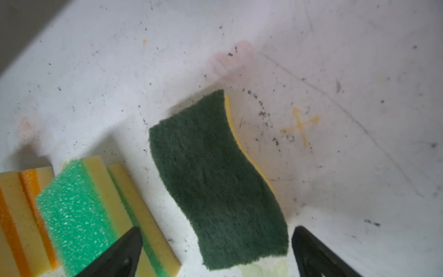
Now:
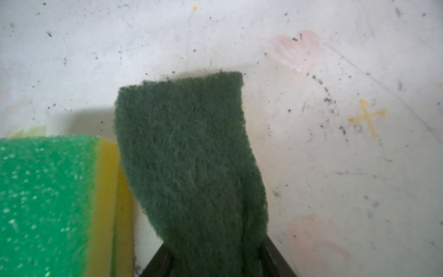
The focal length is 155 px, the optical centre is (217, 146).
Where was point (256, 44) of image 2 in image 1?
[196, 67]
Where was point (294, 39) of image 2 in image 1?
[230, 54]
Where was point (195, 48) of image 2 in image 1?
[150, 81]
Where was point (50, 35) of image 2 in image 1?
[60, 89]
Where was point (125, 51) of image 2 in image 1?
[105, 94]
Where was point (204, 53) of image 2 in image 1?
[157, 84]
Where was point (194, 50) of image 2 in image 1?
[150, 84]
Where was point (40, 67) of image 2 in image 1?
[62, 115]
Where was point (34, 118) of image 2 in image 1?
[69, 152]
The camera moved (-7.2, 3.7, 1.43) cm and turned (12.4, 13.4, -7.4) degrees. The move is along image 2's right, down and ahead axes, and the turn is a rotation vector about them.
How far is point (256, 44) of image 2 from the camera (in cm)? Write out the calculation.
In image 1: (196, 67)
Lens distortion: small, but non-square pixels can throw off triangulation
Depth by eye ≈ 12.0 cm
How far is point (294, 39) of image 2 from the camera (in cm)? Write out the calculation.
In image 1: (230, 54)
Lens distortion: small, but non-square pixels can throw off triangulation
Depth by eye ≈ 11.8 cm
